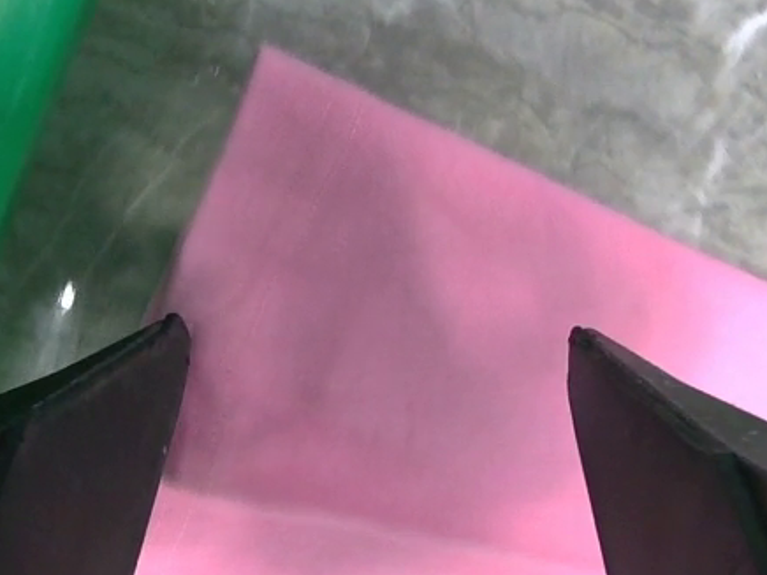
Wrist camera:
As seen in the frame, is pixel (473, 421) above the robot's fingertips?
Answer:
no
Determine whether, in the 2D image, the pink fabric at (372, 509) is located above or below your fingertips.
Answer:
below
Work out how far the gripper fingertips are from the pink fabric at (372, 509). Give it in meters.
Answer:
0.057
